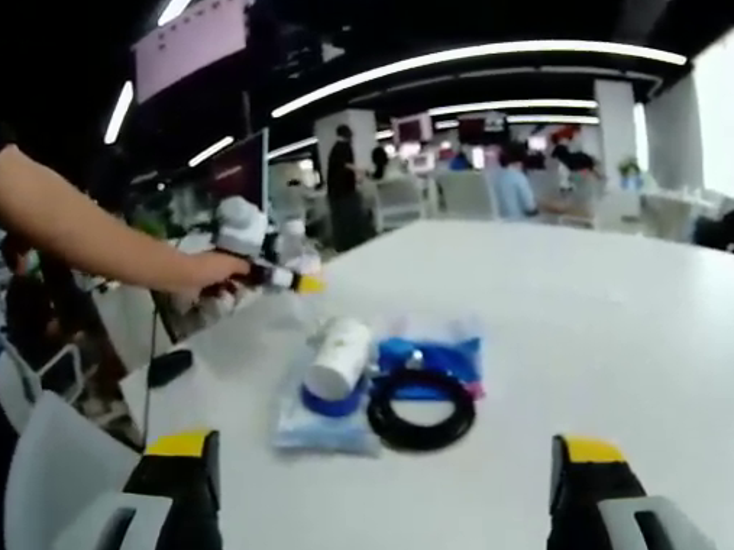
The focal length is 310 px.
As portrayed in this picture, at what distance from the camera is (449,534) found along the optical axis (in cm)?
16.0

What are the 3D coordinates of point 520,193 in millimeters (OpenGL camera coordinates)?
(1110, 621, -1998)

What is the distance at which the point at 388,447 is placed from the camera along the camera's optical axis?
257mm

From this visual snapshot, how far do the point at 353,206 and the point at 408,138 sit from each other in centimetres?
105.6

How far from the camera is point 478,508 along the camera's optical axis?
0.176m

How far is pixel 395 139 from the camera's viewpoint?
11.598 ft

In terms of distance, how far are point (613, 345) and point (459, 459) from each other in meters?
0.280

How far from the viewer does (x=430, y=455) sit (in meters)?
0.239

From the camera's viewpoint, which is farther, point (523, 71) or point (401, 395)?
point (523, 71)

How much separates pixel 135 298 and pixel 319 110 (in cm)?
463.2

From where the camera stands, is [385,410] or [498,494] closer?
[498,494]

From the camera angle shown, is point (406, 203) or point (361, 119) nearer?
point (406, 203)

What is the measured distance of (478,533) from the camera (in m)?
0.155

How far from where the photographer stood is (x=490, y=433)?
0.247 metres

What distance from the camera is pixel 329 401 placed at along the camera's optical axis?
1.024 feet

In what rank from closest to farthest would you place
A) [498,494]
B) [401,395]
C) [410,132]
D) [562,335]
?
[498,494]
[401,395]
[562,335]
[410,132]

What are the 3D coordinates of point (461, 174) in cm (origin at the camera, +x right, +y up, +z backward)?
(69.8, 77.0, -215.8)

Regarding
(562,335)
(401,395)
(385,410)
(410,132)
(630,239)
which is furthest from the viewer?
(410,132)

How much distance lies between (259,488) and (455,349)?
0.855 feet

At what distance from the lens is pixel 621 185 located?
2.196 meters

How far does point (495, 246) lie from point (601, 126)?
5138mm

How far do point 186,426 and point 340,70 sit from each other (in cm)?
475.4

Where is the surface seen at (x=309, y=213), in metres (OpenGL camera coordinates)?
(-0.766, 0.821, -3.974)
